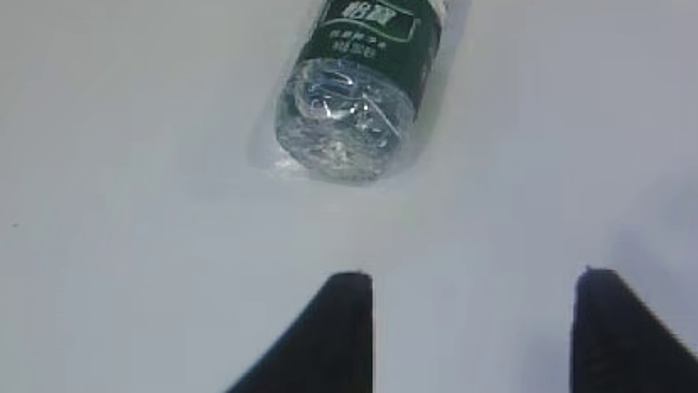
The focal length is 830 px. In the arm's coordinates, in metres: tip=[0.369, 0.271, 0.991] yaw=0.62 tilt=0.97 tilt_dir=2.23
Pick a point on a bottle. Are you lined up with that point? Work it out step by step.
Bottle: pixel (348, 105)
Where the gripper would land if lowered straight down: below the image
Error right in the image ≈ -0.062 m
Error up in the image ≈ 0.165 m
Image right, in the arm's axes = (cos(yaw), sin(yaw)) = (cos(0.62), sin(0.62)) = (0.814, 0.581)
Image up, in the arm's axes = (-sin(yaw), cos(yaw)) = (-0.581, 0.814)
Move = error right × image right + error up × image up = -0.062 × (0.814, 0.581) + 0.165 × (-0.581, 0.814) = (-0.146, 0.098) m
Goal = tip + move = (0.369, 0.271) + (-0.146, 0.098) = (0.223, 0.369) m
Distance to move = √((-0.146)² + 0.098²) = 0.176 m
Lined up (within 0.02 m)? 0.176 ≥ 0.02, so no
